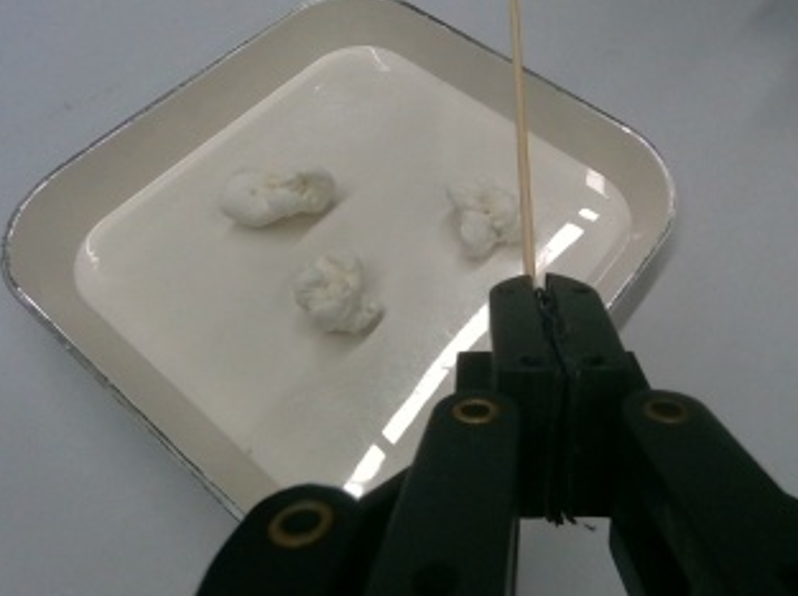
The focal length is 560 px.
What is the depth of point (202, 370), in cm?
15.2
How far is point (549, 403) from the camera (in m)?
0.079
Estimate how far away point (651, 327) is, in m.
0.163
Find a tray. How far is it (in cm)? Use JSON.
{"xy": [363, 92], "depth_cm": 20.0}
